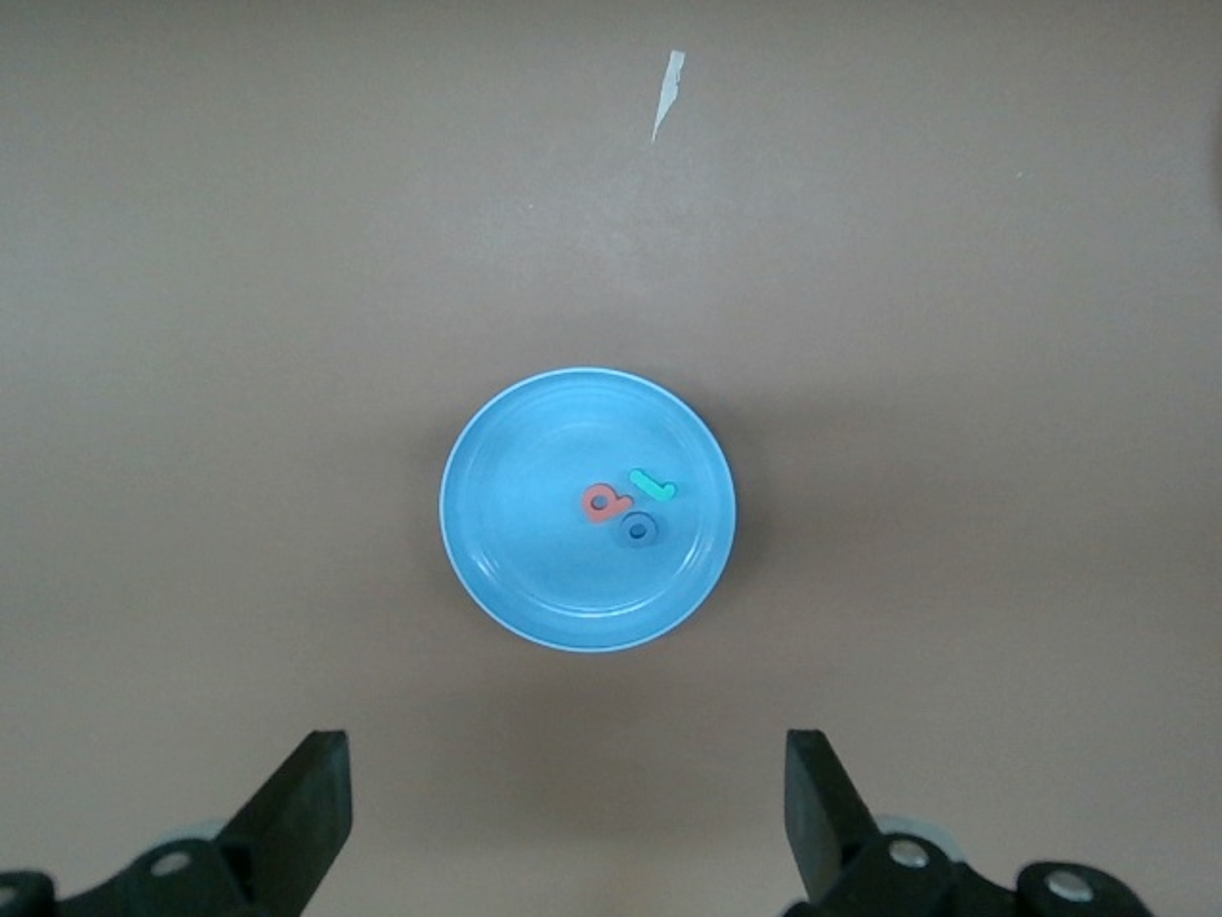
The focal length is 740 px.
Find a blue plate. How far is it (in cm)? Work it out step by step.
Pixel: (587, 488)
Opposite edges: (440, 510), (734, 510)
Size in pixels = 734 - 440 = 294 px
Actual size: about 19.7 cm
Distance = focal length * actual size / size in pixels = 740 * 19.7 / 294 = 49.6 cm
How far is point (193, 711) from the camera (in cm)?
56.5
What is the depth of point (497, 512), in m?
0.52
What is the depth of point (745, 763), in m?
0.56
